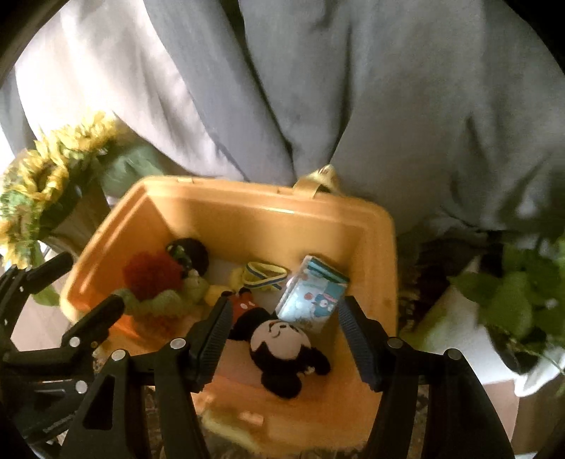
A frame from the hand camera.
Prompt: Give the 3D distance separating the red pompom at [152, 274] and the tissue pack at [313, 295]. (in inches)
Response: About 6.6 inches.

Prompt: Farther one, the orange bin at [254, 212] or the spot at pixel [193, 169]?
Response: The spot at pixel [193, 169].

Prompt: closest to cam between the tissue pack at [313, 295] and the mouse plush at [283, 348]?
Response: The mouse plush.

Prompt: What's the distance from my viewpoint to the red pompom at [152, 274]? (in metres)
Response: Somewhere near 0.194 metres.

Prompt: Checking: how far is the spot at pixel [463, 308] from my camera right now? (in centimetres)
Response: The spot at pixel [463, 308] sits about 12.6 centimetres away.

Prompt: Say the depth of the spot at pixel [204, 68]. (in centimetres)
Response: It's about 12.9 centimetres away.

